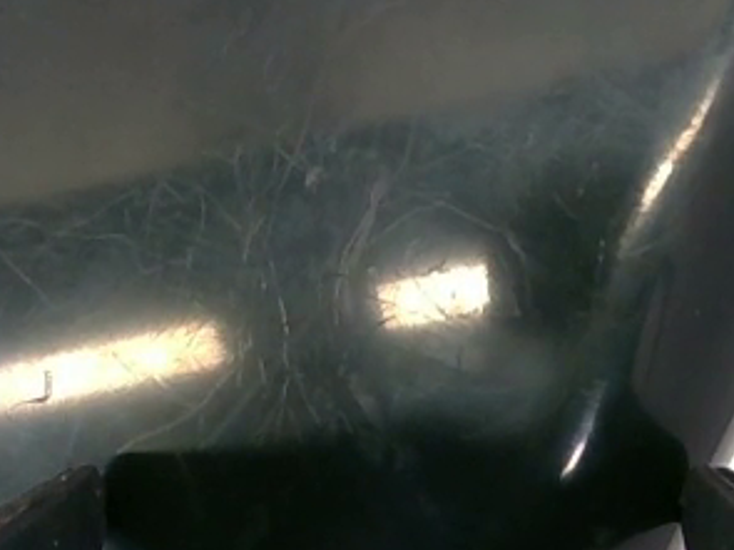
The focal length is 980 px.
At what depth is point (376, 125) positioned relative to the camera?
144mm

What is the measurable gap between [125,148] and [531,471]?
0.078 metres

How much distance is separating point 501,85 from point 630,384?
0.046m

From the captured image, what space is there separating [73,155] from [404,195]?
0.053 metres

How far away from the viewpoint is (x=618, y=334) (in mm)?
137

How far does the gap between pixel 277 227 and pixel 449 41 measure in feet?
0.121

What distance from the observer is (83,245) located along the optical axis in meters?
0.154

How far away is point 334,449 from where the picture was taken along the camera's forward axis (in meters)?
0.146

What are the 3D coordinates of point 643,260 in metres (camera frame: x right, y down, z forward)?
(0.039, -0.002, 0.136)

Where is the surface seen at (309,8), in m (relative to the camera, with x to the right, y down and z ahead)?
(-0.008, -0.039, 0.147)

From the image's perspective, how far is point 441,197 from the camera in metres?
0.143

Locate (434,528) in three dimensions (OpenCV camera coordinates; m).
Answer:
(0.010, 0.038, 0.143)

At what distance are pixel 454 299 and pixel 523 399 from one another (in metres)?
0.018

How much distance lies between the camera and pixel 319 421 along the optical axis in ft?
0.481

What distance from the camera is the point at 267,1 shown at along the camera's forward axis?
0.486ft

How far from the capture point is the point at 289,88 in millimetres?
147

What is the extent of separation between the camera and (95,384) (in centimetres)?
15.4

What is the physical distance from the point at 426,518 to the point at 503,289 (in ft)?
0.117
